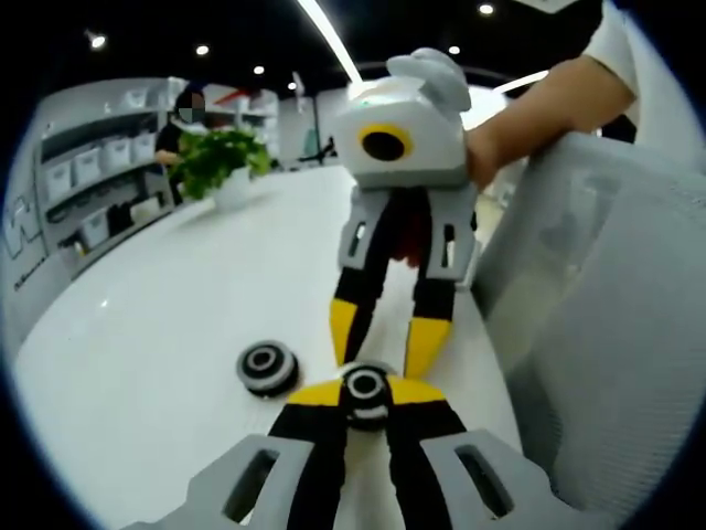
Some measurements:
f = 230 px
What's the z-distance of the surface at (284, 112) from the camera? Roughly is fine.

Its depth is about 3.99 m.

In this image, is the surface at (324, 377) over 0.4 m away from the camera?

Nope

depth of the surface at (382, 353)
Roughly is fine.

Around 0.17 m.

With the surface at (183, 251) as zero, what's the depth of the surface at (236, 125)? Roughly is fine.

2.25 m farther.

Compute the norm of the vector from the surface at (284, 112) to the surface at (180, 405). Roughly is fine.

Close to 5.44 m.

